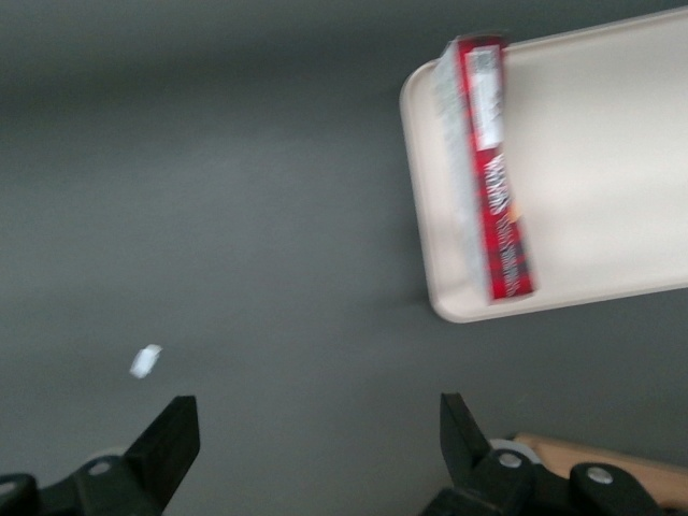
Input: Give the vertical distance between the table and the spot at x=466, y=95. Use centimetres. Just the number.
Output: 7.1
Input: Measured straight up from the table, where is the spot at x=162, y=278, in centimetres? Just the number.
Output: 0.0
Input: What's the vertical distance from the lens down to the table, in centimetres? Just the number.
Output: 44.5
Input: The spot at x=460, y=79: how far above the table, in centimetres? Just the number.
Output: 6.4
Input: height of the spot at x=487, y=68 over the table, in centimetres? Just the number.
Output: 7.6
